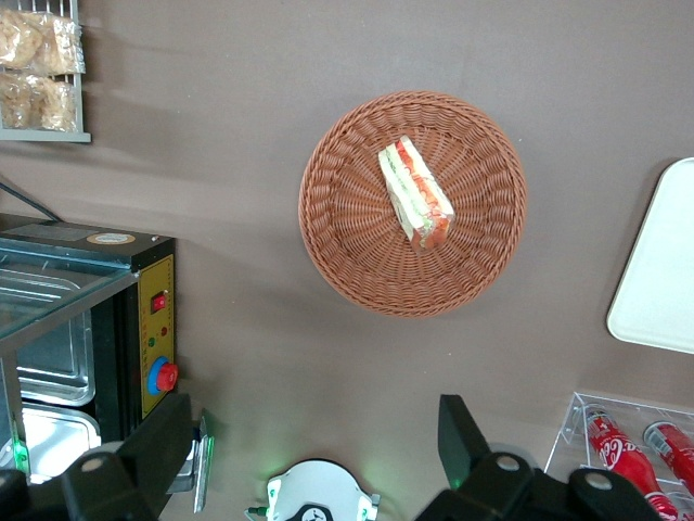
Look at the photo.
Q: In the real world, how wide is the basket? I need it in centimeters.
A: 29.3 cm.
